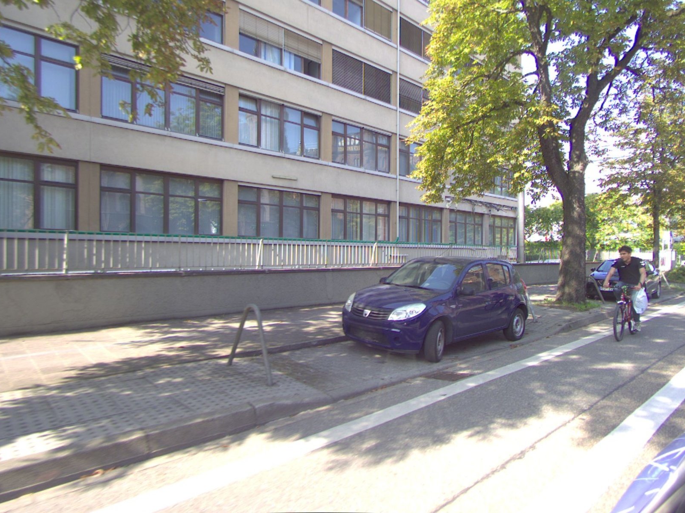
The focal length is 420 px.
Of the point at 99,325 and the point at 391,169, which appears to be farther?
the point at 391,169

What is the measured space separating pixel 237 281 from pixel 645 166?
17.6 m

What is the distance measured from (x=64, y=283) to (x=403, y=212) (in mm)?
23306

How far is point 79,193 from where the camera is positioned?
49.2ft

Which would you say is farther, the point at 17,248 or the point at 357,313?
the point at 17,248

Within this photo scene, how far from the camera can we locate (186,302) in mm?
8533

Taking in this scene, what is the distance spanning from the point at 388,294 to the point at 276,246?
48.6 feet

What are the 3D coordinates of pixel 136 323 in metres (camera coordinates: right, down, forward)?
(-3.84, 1.20, 7.76)

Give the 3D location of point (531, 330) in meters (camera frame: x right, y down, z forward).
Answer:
(3.89, 1.47, 9.00)

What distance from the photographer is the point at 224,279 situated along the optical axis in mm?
9123

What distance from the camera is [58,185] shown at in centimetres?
1484

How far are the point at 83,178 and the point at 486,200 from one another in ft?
94.0

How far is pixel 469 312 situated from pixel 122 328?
19.4 ft

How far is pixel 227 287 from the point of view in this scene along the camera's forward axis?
9171 millimetres

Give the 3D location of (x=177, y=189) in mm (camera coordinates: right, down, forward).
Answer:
(-7120, -2782, 17915)

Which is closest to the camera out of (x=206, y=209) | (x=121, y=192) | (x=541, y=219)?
(x=121, y=192)

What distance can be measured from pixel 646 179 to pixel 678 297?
528 cm

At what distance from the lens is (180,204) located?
1796cm

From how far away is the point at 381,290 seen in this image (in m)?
6.91

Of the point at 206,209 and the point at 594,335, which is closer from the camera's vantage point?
the point at 594,335

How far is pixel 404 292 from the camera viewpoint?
664 cm

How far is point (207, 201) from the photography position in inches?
744

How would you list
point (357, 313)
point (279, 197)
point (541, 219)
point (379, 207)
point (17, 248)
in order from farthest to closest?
1. point (541, 219)
2. point (379, 207)
3. point (279, 197)
4. point (17, 248)
5. point (357, 313)
